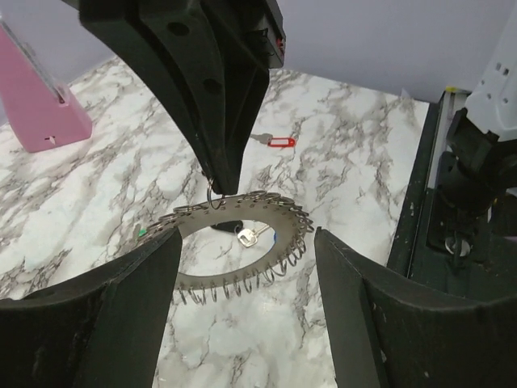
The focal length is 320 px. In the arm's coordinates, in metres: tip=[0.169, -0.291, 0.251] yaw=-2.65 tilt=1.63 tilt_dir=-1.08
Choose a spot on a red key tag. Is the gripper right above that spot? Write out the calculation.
Red key tag: pixel (277, 141)
Spot straight below the gripper: (260, 373)
Error right in the image ≈ 0.029 m
Error up in the image ≈ 0.355 m
Image right, in the arm's axes = (cos(yaw), sin(yaw)) = (cos(-2.65), sin(-2.65)) = (-0.882, -0.472)
Image up, in the arm's axes = (-sin(yaw), cos(yaw)) = (0.472, -0.882)
Move = error right * image right + error up * image up = 0.029 * (-0.882, -0.472) + 0.355 * (0.472, -0.882) = (0.142, -0.327) m
Goal = tip + move = (0.169, -0.291) + (0.142, -0.327) = (0.311, -0.618) m
Length of the move = sqrt(0.142^2 + (-0.327)^2) = 0.357 m
Lined up (within 0.02 m)? 0.357 >= 0.02, so no
